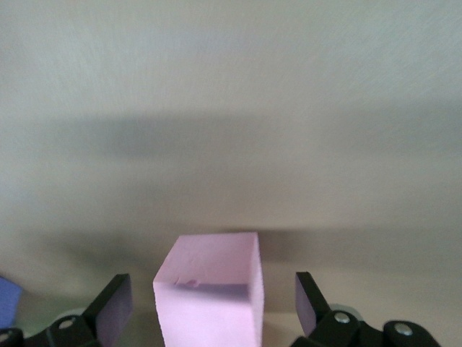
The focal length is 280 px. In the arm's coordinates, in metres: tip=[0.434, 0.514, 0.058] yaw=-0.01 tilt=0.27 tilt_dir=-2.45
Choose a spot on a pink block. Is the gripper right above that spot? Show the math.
Pink block: at (207, 283)
Spot straight below the gripper: (214, 276)
Gap right in the image ≈ -0.001 m
Gap up in the image ≈ 0.002 m
Image right, in the arm's axes = (cos(yaw), sin(yaw)) = (cos(-0.01), sin(-0.01)) = (1.000, -0.010)
Image up, in the arm's axes = (-sin(yaw), cos(yaw)) = (0.010, 1.000)
Move = gap right × image right + gap up × image up = -0.001 × (1.000, -0.010) + 0.002 × (0.010, 1.000) = (-0.001, 0.002) m
Target = tip + move = (0.434, 0.514) + (-0.001, 0.002) = (0.433, 0.516) m
Length of the move = √((-0.001)² + 0.002²) = 0.002 m
Lined up (within 0.02 m)? 0.002 < 0.02, so yes
